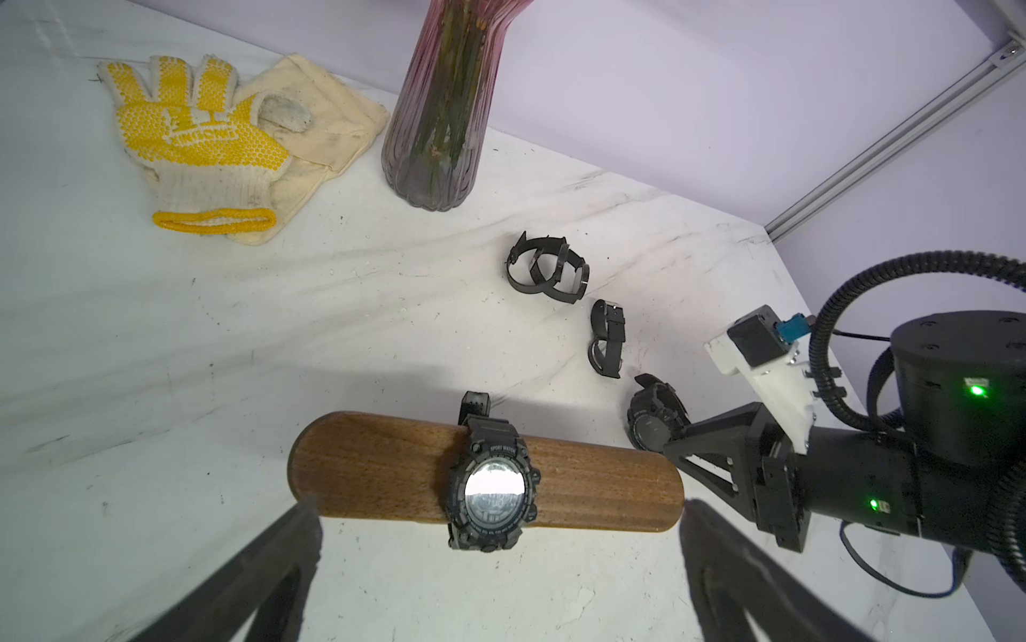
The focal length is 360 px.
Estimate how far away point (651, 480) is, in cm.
25.1
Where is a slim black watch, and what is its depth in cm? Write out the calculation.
Location: (608, 338)
Edges: (604, 375), (609, 303)
Apparent span = sqrt((609 - 604)^2 + (375 - 303)^2) = 72 px
Physical span: about 7.5 cm
Depth = focal length * physical span / apparent span = 360 * 7.5 / 72 = 37.5 cm
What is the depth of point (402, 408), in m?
0.292
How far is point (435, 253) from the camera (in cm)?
38.0
